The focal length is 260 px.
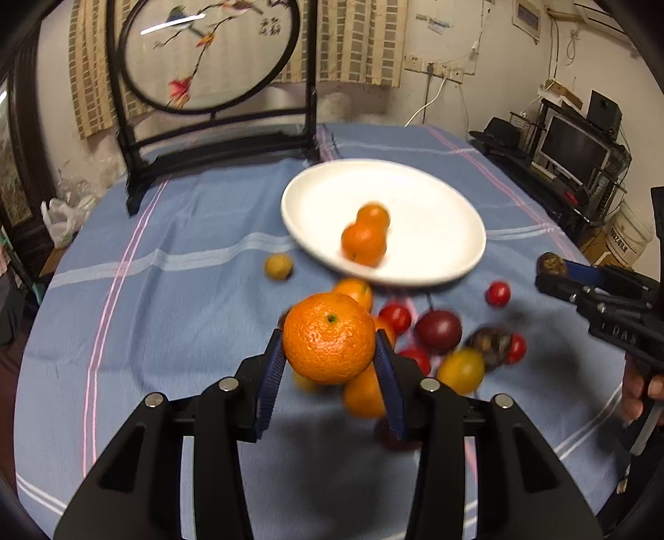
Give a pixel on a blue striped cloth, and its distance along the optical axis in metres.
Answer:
[166,315], 0.211 metres

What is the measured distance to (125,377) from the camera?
0.154 meters

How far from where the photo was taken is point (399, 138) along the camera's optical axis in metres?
0.566

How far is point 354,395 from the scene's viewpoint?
15.5 centimetres

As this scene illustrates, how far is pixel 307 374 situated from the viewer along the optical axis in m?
0.104

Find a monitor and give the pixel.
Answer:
(572,150)

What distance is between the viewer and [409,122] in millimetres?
1035

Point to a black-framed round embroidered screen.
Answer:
(208, 57)

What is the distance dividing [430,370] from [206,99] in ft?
1.555

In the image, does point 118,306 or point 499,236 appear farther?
point 499,236

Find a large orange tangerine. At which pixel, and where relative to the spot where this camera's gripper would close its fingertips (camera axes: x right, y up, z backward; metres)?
(328, 337), offset (0.000, 0.008, 0.028)

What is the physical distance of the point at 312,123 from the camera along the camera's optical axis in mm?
389

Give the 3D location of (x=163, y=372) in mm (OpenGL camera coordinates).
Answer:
(-140, -84, -172)

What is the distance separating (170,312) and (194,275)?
51mm

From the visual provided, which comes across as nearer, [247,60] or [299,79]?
[247,60]

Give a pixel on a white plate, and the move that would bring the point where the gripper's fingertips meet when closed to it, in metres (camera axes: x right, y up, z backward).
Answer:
(435, 216), offset (0.151, 0.115, -0.200)

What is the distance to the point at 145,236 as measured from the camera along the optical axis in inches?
11.42

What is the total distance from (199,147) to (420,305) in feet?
1.399

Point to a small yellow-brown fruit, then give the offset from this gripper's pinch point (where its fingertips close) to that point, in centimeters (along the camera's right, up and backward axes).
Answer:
(279, 266), offset (-4.6, 4.1, -11.0)

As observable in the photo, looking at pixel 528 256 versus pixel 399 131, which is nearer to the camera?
pixel 528 256

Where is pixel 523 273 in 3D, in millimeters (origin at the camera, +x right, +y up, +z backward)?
(260, 0, -268)

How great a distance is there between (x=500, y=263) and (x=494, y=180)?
27.8 centimetres

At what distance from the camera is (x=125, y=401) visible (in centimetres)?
14.5
